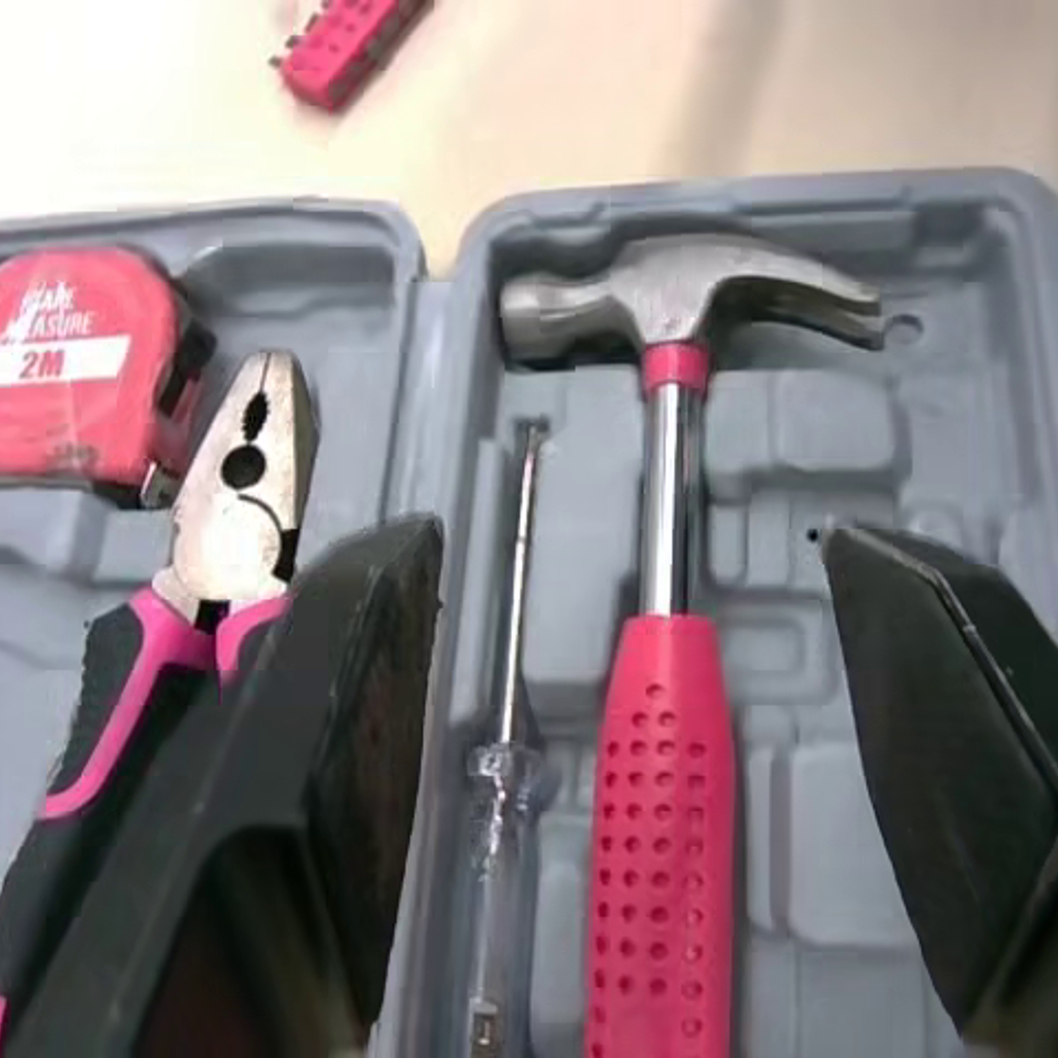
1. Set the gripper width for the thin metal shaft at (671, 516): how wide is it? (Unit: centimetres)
1.0cm.
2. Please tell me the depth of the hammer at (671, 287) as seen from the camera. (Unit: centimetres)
16.1cm.
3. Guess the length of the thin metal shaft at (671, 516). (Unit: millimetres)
42mm.
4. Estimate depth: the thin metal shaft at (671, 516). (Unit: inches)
6.0in.
